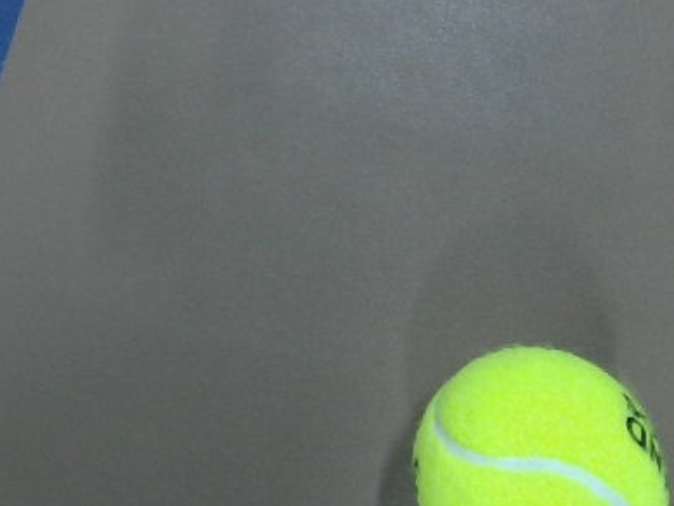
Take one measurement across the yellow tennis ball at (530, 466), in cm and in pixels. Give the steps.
Real size ≈ 6.5 cm
Opposite edges: (414, 466), (664, 466)
Size in pixels = 664 − 414 = 250 px
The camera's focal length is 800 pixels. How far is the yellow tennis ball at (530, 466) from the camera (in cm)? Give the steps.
Depth = focal length × real size ÷ size in pixels = 800 × 6.5 ÷ 250 = 20.8 cm
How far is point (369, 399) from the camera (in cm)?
26.3
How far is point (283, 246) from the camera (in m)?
0.270
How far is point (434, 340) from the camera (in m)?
0.265
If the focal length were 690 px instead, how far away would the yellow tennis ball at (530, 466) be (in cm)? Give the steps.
Depth = focal length × real size ÷ size in pixels = 690 × 6.5 ÷ 250 = 17.9 cm
